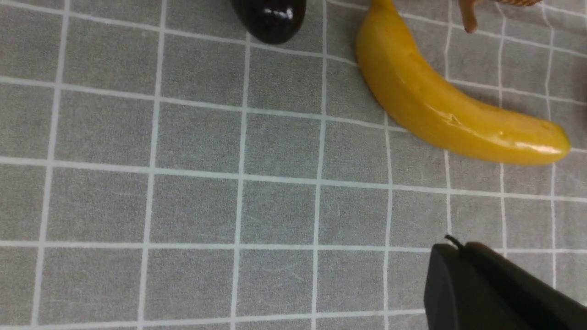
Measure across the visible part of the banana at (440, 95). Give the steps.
True span ≈ 15.8 cm
Edge pixels: (358, 34), (532, 164)
Apparent span = sqrt((532 - 358)^2 + (164 - 34)^2) = 217 px
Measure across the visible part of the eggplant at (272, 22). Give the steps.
True span ≈ 3.5 cm
Edge pixels: (240, 22), (302, 22)
Apparent span = 302 - 240 = 62 px
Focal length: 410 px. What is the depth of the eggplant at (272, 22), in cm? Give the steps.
Depth = focal length * true span / apparent span = 410 * 3.5 / 62 = 23.1 cm
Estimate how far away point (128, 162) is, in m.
0.225
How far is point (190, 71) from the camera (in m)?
0.245
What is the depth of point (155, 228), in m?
0.225
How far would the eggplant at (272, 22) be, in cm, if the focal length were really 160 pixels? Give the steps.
Depth = focal length * true span / apparent span = 160 * 3.5 / 62 = 9.0 cm
